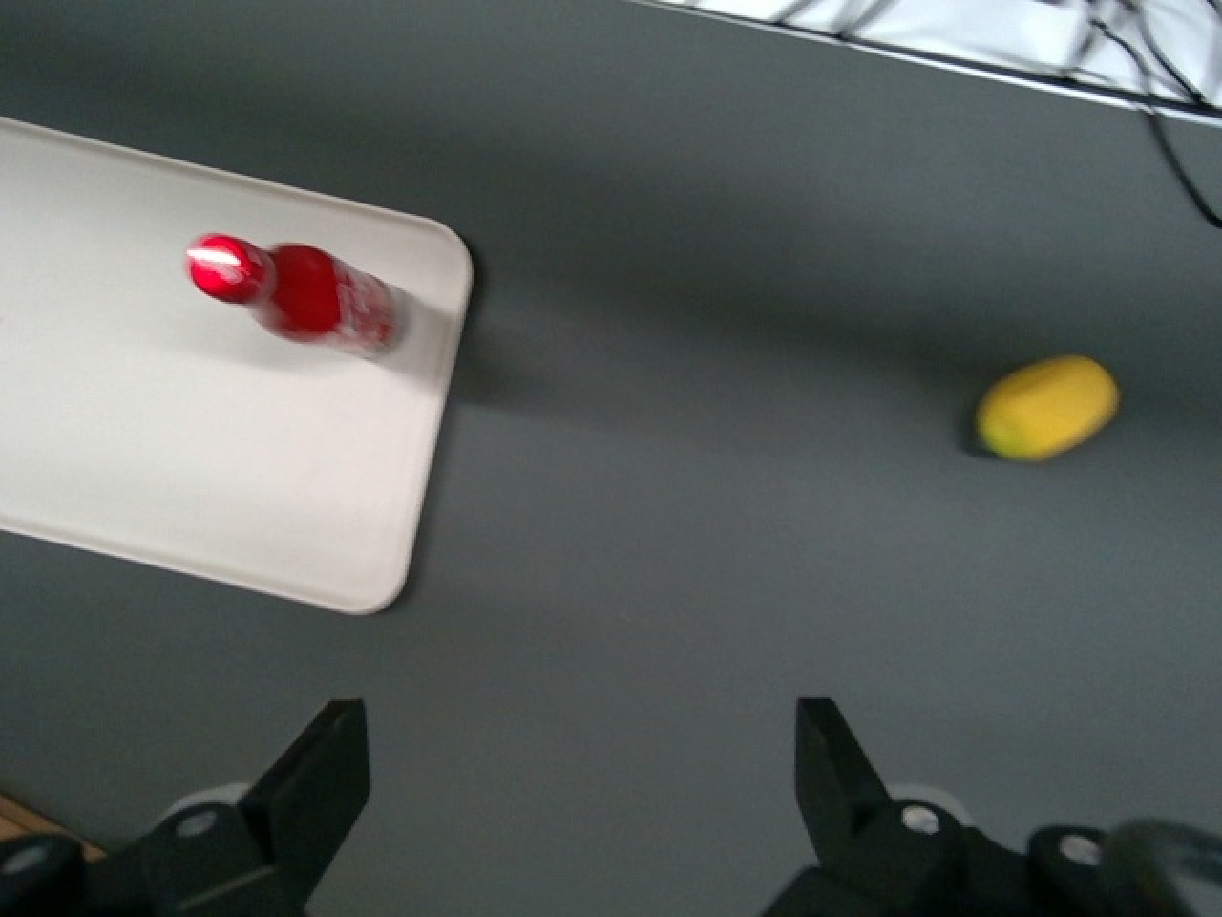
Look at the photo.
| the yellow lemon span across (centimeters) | 5.7 |
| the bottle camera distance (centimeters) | 36.3 |
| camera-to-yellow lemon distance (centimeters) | 44.9 |
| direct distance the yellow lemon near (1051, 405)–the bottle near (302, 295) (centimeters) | 43.4 |
